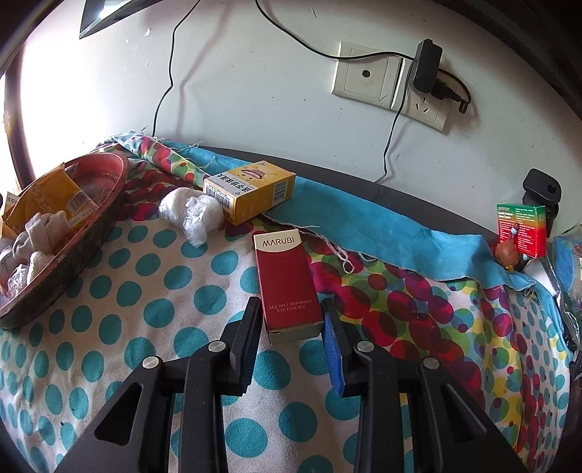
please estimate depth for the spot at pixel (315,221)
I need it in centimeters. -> Approx. 22.5 centimeters
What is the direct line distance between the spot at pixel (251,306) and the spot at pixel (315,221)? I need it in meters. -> Approx. 0.139 meters
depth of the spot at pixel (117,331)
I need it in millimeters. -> Approx. 115 millimeters
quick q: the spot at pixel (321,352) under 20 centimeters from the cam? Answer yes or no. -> Yes
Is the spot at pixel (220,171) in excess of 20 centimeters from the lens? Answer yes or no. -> Yes
